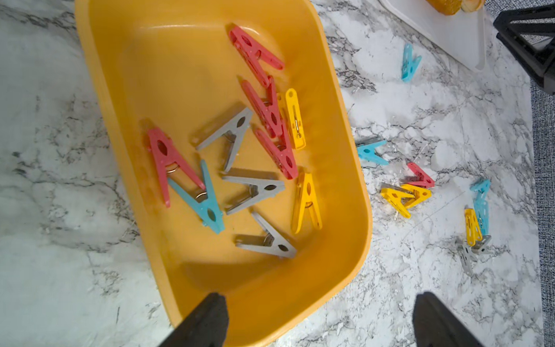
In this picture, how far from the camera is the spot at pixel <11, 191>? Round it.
Looks like 18 cm.
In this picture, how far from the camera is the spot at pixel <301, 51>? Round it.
Looks like 23 cm.
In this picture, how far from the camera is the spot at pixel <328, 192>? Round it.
Looks like 25 cm.
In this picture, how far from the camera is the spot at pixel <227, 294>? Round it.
Looks like 23 cm.
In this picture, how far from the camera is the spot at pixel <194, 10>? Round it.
Looks like 22 cm.
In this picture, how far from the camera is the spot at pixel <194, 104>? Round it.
Looks like 22 cm.
